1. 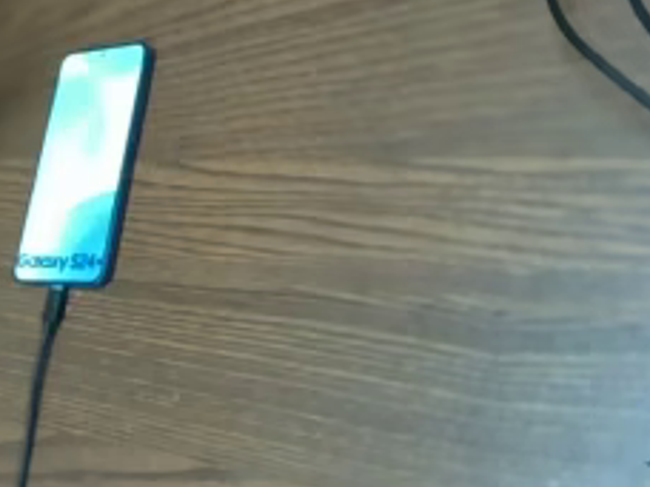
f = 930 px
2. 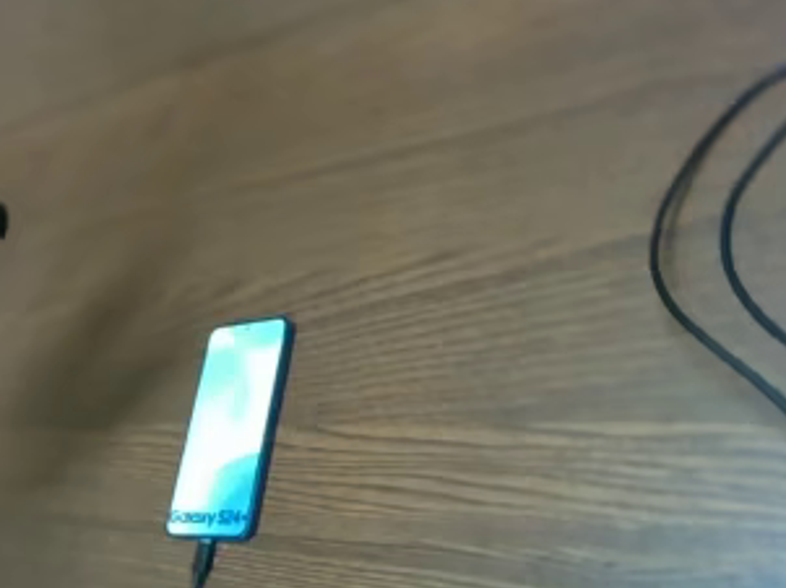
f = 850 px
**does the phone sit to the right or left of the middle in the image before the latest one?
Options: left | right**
left

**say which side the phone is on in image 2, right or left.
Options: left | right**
left

